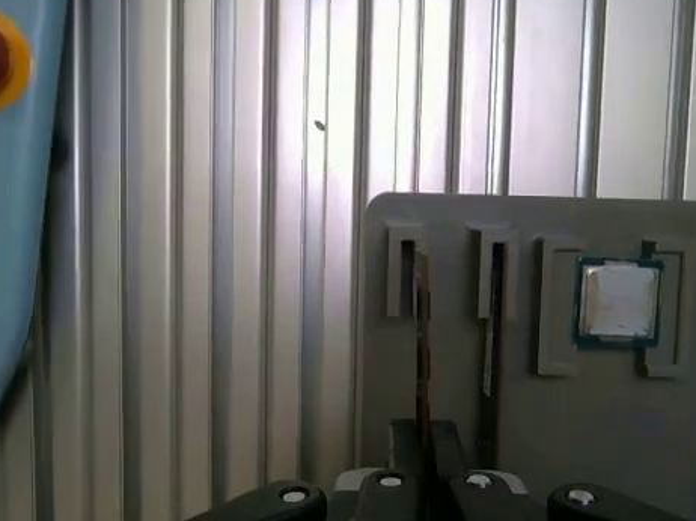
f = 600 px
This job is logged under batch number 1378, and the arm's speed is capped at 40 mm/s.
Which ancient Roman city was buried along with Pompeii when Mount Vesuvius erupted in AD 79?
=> Herculaneum
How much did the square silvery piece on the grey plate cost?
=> The photo can't tell me what it cost.
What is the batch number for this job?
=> Batch number 1378
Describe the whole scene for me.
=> A grey plate with raised holders sits on a shiny ribbed surface, with a square silvery piece with a dark edge in one holder and thin upright pieces in others. Black gripper parts reach in from the bottom. Part of a light blue object with a round orange and yellow feature shows at the left edge.
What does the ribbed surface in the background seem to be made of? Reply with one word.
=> Metal
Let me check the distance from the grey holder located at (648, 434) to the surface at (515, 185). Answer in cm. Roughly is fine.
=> roughly 12 centimeters
